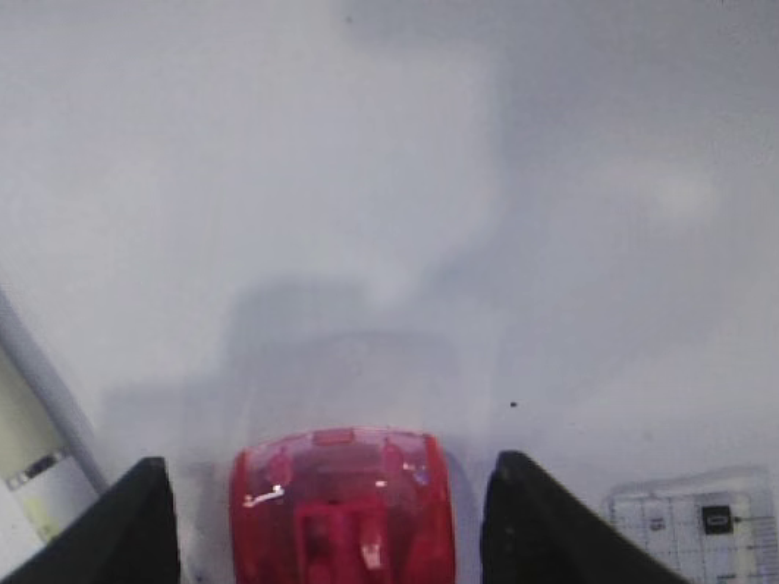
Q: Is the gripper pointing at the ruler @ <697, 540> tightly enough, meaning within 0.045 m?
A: No.
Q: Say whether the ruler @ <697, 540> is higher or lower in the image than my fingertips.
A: Lower.
